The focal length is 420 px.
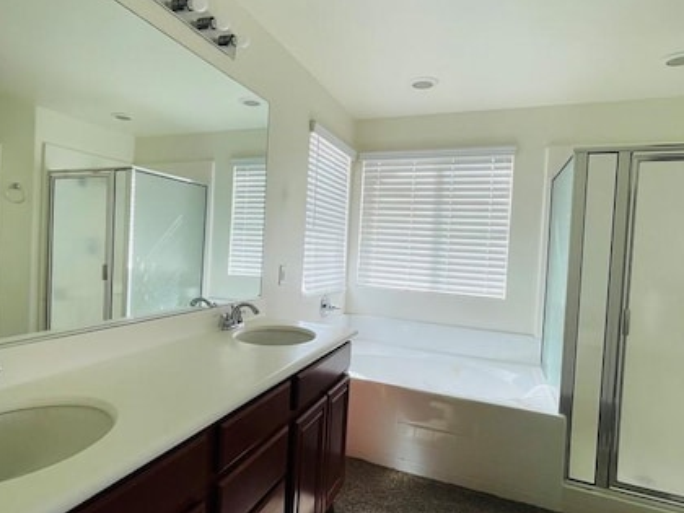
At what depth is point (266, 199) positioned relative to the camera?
2216 millimetres

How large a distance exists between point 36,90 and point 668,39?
286cm

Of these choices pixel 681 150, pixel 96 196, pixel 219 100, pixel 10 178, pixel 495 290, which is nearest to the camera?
pixel 10 178

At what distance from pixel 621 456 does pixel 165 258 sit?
2523 millimetres

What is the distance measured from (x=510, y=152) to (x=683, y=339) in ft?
5.53

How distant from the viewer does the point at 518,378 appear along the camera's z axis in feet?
9.91

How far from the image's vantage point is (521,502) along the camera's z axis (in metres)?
2.32

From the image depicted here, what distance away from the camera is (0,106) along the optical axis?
1.05 m

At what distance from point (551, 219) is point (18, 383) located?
10.8 ft

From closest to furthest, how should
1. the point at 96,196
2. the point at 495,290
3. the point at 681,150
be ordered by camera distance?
the point at 96,196 < the point at 681,150 < the point at 495,290

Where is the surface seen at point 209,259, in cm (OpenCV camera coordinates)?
(-65, 1, 195)

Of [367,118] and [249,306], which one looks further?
[367,118]

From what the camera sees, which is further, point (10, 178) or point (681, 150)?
point (681, 150)

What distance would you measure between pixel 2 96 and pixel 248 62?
3.83 feet

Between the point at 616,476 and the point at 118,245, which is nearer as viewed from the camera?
the point at 118,245

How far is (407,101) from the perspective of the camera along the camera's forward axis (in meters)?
3.28

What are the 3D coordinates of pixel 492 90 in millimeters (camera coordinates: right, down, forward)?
(1028, -1165, 3006)

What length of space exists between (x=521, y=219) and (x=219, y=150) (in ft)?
7.98

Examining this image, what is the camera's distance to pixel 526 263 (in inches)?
132

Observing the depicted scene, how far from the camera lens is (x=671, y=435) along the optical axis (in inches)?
91.5

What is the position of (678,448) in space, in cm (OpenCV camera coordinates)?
(171, 99, 232)

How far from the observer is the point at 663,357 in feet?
7.61

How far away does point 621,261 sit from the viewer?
234 centimetres
